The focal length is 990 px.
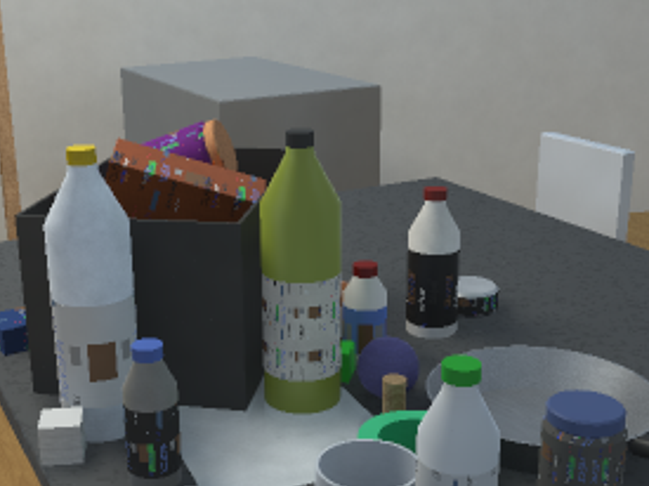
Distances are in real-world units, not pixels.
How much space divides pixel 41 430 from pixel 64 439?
26mm

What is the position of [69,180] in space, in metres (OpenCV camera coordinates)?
(-0.257, -0.063, 0.981)

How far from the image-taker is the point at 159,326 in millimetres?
1094

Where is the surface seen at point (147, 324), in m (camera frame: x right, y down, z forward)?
(-0.198, 0.091, 1.096)

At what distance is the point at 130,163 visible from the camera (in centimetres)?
117.9

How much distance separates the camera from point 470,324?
136.0 cm

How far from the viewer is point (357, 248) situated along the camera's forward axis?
1.682 meters

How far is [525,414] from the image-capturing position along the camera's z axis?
1.102 meters

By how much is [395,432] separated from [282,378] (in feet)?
0.532

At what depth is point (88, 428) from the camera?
103.3 cm

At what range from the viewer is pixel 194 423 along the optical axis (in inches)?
42.49

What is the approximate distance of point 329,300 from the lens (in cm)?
107.7

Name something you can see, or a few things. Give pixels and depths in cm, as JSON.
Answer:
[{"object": "box", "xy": [178, 187], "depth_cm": 118.7}, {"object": "bottle", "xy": [90, 296], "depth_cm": 98.8}, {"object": "can", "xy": [475, 296], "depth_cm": 137.1}]
